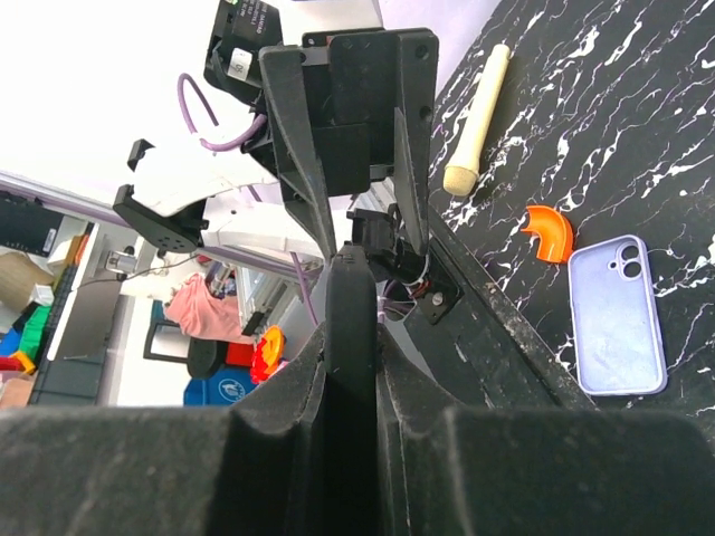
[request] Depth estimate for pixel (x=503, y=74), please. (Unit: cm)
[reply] 64.4
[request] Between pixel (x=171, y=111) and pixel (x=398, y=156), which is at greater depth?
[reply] pixel (x=171, y=111)
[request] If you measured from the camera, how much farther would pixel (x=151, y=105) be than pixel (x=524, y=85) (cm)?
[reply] 9.7
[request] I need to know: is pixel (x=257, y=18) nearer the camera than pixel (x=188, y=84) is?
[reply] yes
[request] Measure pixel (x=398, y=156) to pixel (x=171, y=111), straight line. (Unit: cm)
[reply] 60.6
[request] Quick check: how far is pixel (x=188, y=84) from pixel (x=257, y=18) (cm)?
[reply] 46.5
